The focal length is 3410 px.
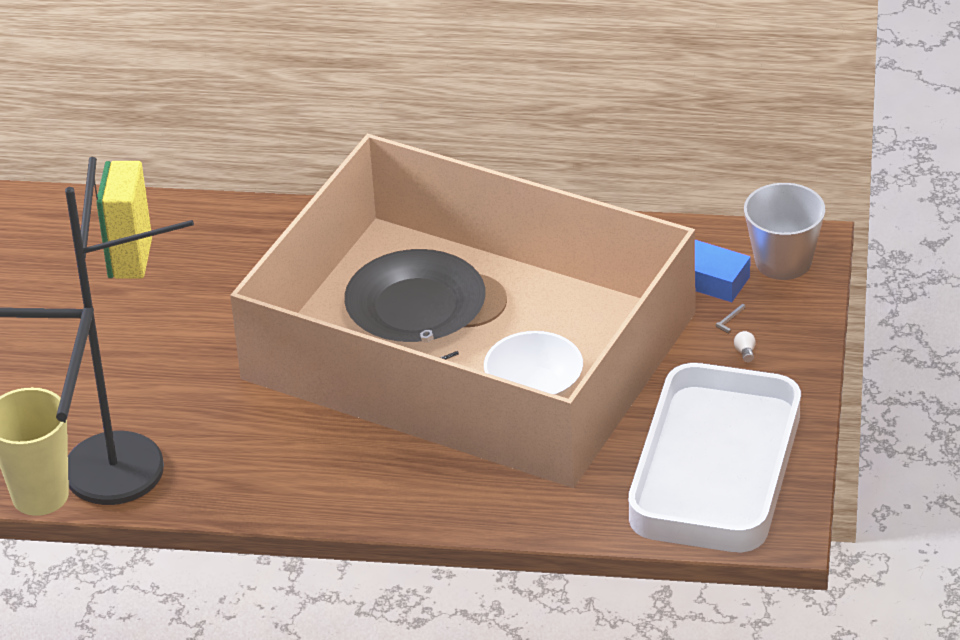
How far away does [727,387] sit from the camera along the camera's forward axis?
361.4 centimetres

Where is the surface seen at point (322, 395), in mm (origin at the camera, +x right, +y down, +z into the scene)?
(-167, 80, 3622)

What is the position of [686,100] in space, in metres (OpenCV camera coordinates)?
(0.253, -0.269, 4.170)

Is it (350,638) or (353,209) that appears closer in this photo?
(353,209)

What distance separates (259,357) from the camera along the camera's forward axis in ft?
11.917

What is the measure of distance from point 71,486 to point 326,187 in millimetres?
445

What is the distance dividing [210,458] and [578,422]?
1.308 ft

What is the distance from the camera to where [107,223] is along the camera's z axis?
3492mm

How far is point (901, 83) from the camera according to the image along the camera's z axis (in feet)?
17.692

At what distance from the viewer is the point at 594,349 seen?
12.063 ft

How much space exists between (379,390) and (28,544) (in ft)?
4.158

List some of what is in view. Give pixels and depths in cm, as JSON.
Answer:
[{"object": "bulb", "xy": [745, 345], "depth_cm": 364.8}, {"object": "cup", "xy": [784, 228], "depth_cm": 378.5}]

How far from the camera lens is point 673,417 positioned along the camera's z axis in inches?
141.39

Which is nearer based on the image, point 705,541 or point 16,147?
point 705,541

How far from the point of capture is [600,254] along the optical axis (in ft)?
12.215

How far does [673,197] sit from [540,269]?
0.534 meters

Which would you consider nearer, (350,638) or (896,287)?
(350,638)

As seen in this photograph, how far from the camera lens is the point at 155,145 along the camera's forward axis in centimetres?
432.8
